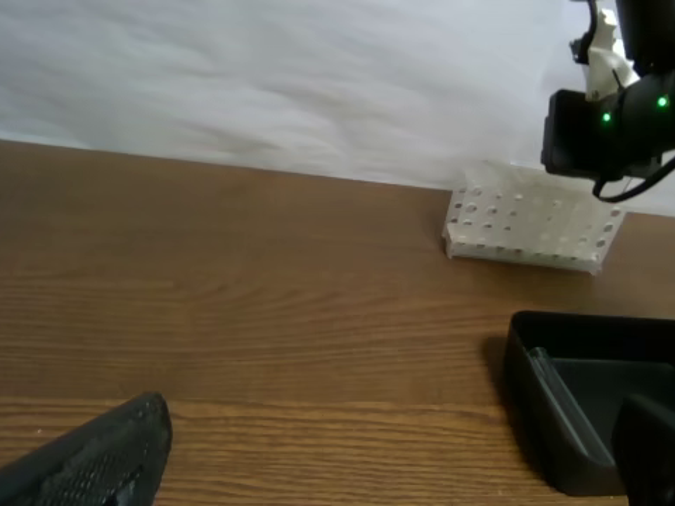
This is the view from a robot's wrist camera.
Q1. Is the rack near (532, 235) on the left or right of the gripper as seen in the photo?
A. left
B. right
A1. B

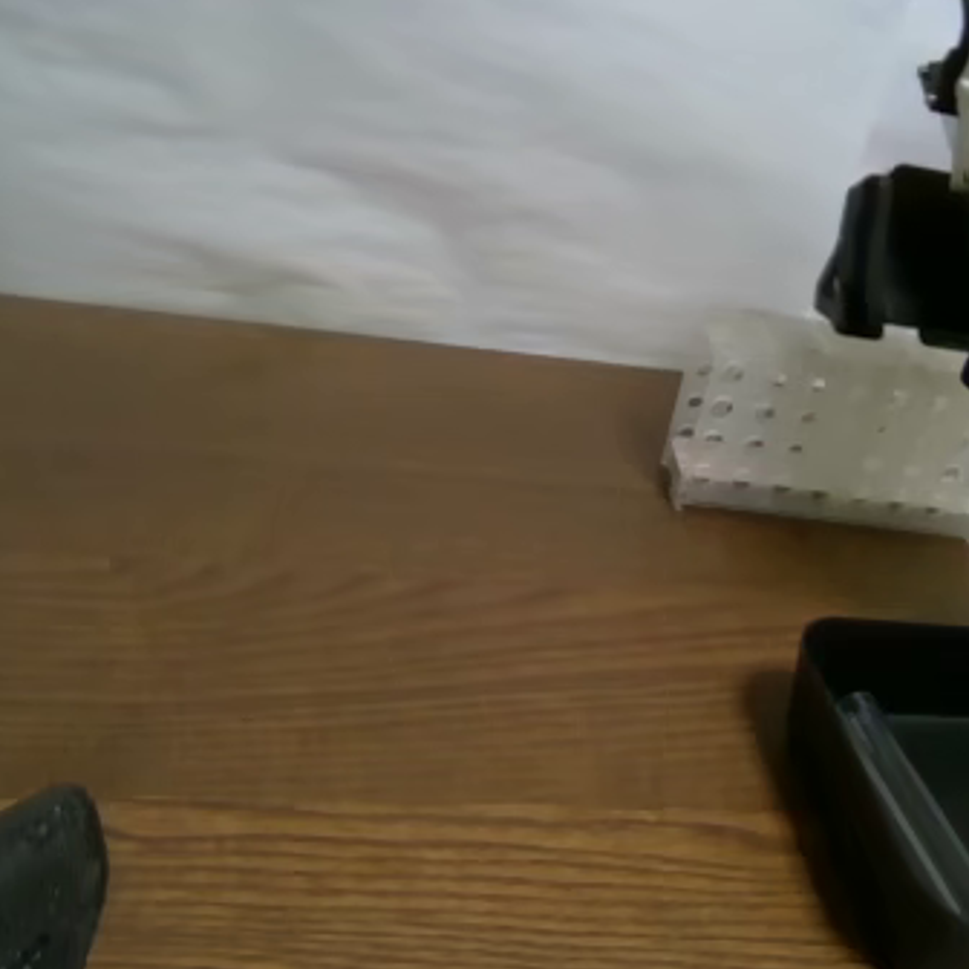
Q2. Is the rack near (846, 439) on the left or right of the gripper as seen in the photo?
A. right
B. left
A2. A

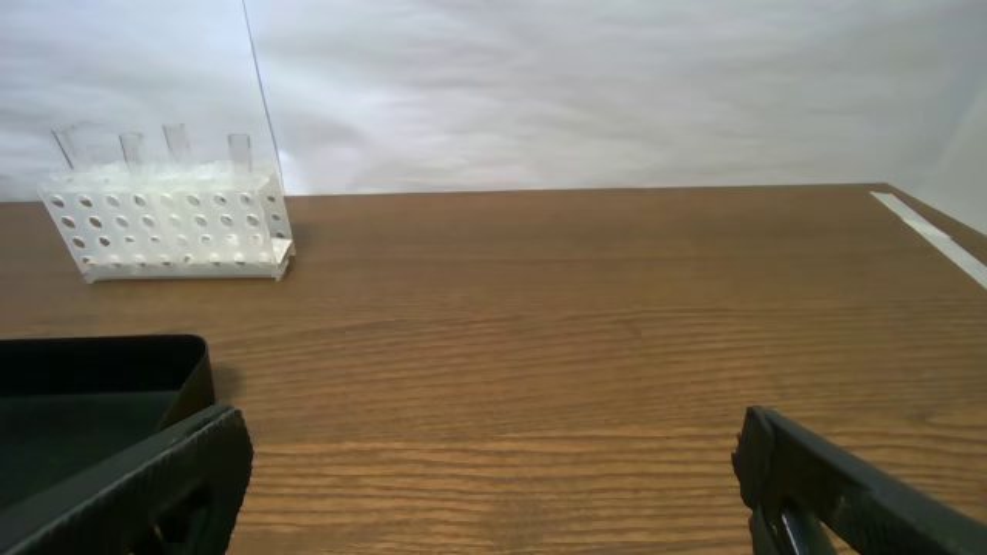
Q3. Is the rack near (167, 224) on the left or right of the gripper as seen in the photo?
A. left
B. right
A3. A

